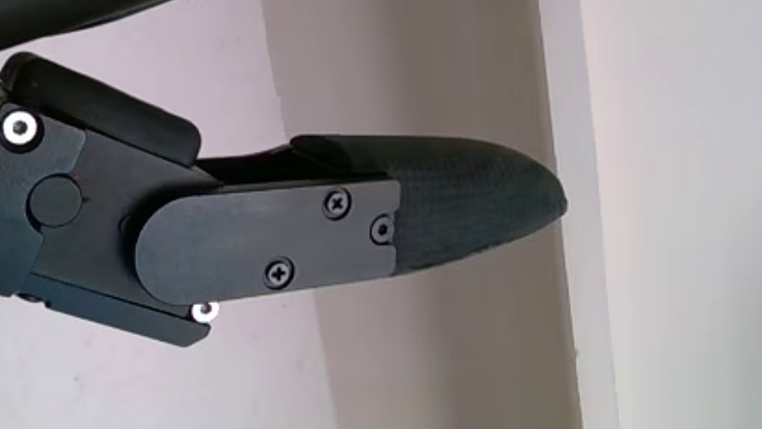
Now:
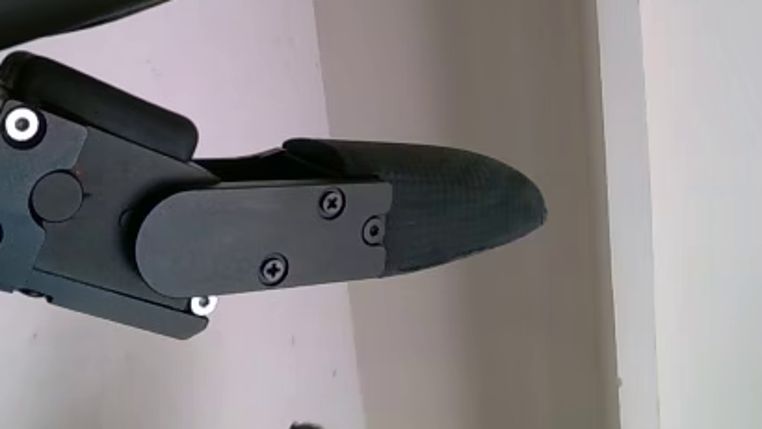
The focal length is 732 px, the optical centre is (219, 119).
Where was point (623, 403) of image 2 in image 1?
[578, 383]
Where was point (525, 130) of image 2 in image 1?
[474, 123]
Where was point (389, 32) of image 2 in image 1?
[338, 30]
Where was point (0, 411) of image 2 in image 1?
out of view
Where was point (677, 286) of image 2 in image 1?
[625, 269]
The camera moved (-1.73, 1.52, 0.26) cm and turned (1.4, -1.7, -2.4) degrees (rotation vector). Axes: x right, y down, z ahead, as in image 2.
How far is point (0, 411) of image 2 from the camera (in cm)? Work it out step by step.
Same point in image 1: out of view, so can't triangulate
Depth by eye ~ 23.4 cm
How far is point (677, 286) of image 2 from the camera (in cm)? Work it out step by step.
Same point in image 1: (625, 269)
Lens distortion: small
Corrected for the turn = (625, 269) rotated by (-1.4, 1.7, 2.4) degrees = (649, 308)
Shift in x = 649 - 677 = -28 px
Pixels from centre = 649 - 219 = 430 px
Depth = (focal length * move right - pixels from centre * move ahead) / shift = (732 * (-1.73) - 430 * 0.26) / (-28) = (-1266.36 - 111.8) / (-28) = -1378.16 / (-28) = 49.2 cm
